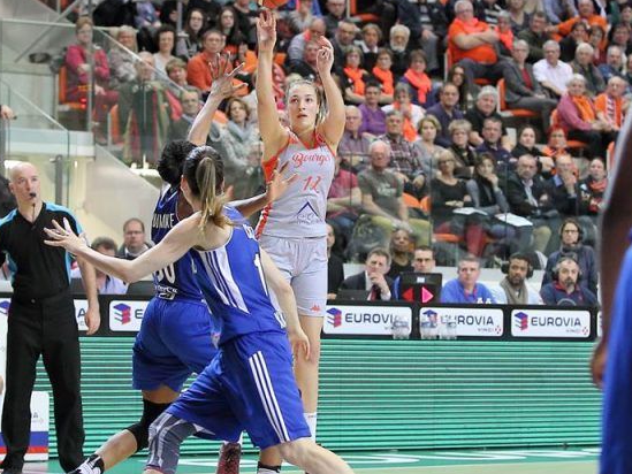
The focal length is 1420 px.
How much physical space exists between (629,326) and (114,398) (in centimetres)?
1019

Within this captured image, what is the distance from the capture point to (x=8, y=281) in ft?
44.1

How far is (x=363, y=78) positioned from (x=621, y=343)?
678 inches

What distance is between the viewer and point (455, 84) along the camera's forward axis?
21.3m

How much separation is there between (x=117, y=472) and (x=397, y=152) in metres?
6.03

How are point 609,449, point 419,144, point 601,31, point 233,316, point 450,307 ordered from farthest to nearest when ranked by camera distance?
point 601,31 → point 419,144 → point 450,307 → point 233,316 → point 609,449

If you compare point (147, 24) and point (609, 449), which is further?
point (147, 24)

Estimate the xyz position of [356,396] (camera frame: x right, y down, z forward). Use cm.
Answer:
(40, 160, 1427)

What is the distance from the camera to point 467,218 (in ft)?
52.7

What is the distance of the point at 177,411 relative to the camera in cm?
669

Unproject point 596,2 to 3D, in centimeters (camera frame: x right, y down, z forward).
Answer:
(505, -421, 2586)

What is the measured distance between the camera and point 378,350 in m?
14.4

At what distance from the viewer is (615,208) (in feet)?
11.5

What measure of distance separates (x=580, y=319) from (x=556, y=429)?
1.23 m

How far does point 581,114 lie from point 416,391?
857 centimetres

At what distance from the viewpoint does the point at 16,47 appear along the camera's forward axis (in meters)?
16.4

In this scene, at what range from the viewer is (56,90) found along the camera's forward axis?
1642 cm

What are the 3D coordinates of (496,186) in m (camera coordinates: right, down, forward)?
(2.08, -0.58, 16.48)

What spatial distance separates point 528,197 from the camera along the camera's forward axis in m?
16.6

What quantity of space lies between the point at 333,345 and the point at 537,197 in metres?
3.84

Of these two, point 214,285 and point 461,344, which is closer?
point 214,285

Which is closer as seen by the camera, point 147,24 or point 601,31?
point 147,24

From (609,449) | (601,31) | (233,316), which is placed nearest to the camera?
(609,449)
